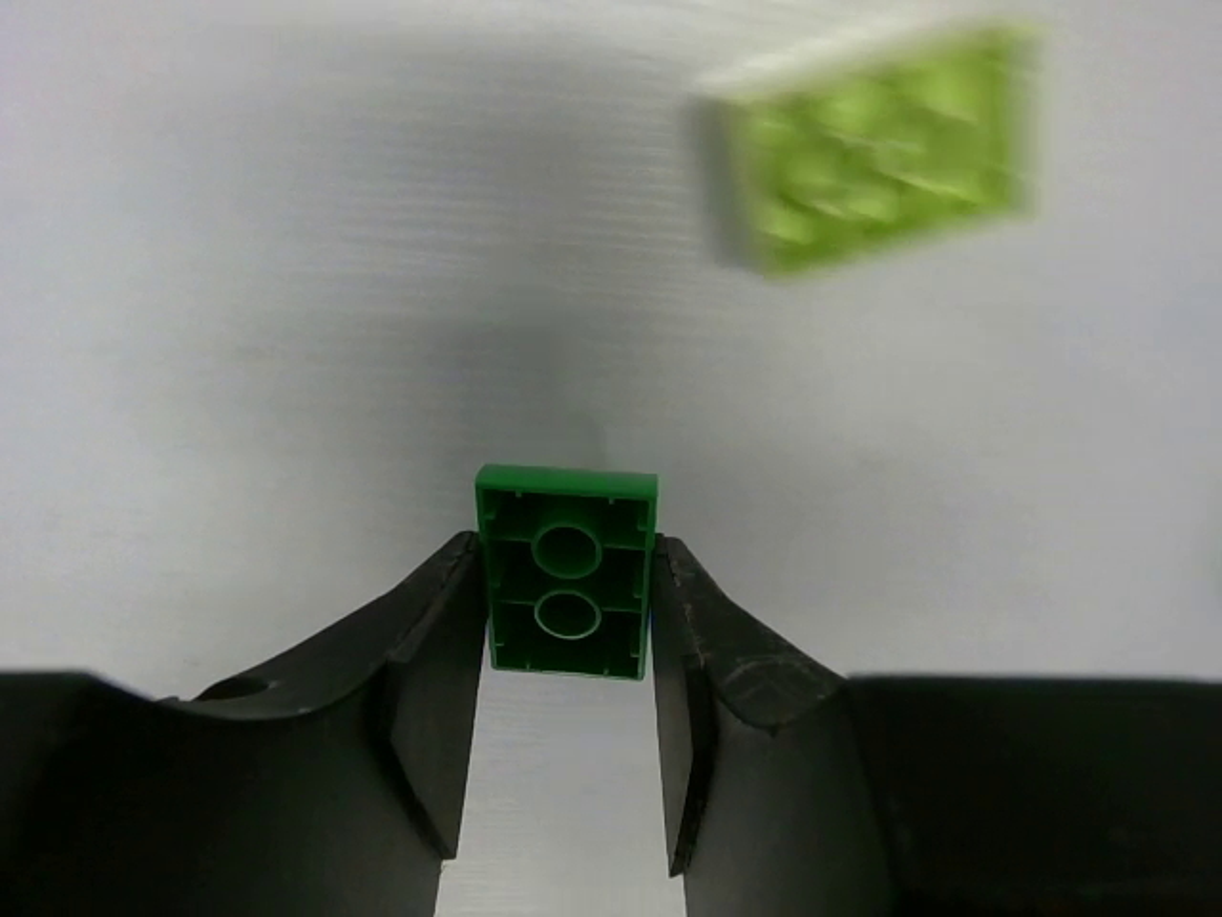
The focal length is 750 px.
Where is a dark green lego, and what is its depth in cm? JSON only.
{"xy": [564, 575], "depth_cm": 13.7}
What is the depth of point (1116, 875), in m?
0.028
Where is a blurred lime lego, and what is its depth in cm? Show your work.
Pixel: (881, 146)
Opposite edges: (870, 54), (909, 237)
Size in pixels = √((909 − 870)² + (237 − 54)²) = 187 px
Physical size ≈ 3.2 cm
Distance = focal length × physical size ÷ size in pixels = 750 × 3.2 ÷ 187 = 12.8 cm
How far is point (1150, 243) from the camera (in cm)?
16.4
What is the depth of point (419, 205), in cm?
14.9
